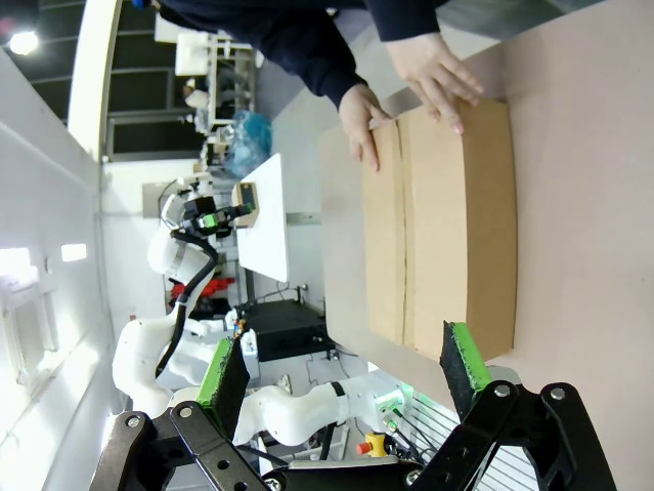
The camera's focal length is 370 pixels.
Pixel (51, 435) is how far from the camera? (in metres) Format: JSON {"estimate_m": 2.079}
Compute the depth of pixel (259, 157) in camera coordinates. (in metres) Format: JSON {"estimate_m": 4.251}
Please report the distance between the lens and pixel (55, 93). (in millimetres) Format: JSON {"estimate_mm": 4516}
